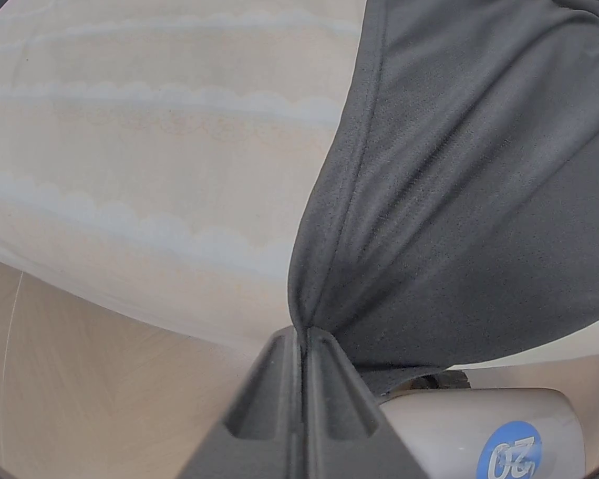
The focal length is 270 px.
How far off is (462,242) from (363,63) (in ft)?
0.362

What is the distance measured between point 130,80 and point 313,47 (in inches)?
4.78

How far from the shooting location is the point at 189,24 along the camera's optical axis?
0.497 feet

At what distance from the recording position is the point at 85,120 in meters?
0.133

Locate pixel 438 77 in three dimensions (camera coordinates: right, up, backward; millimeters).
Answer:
(80, 89, -126)

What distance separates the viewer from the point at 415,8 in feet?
0.480

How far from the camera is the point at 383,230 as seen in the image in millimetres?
110

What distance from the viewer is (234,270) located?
4.48 inches

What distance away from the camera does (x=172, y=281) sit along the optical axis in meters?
0.117

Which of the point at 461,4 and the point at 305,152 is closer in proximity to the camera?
the point at 305,152

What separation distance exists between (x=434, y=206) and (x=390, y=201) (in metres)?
0.020

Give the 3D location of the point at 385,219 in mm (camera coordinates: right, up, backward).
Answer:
(36, 8, -110)

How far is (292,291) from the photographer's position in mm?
108

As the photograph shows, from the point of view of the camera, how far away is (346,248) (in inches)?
4.27

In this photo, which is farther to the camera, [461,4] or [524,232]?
[461,4]

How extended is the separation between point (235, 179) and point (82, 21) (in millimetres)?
257

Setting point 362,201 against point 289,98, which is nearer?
point 362,201

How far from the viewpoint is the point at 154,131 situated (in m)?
0.129

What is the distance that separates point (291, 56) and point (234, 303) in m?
0.138

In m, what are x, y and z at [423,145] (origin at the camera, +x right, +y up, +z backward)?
(0.058, 0.042, -0.114)

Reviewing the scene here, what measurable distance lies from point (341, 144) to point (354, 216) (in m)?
0.036
